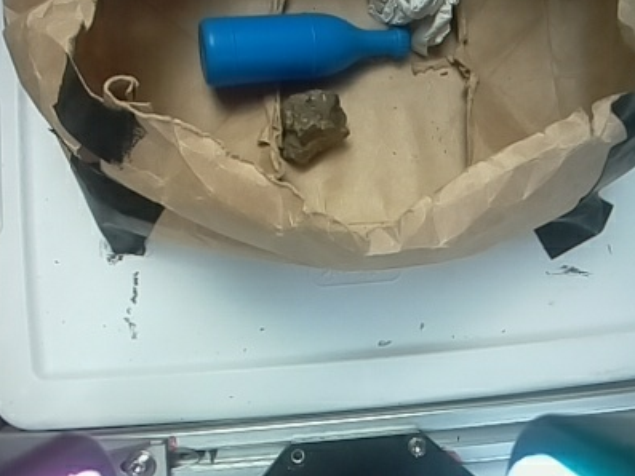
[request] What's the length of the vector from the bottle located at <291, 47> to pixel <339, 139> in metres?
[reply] Around 0.052 m
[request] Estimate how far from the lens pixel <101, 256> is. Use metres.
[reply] Around 0.284 m
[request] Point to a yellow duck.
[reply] I can't spot any yellow duck.
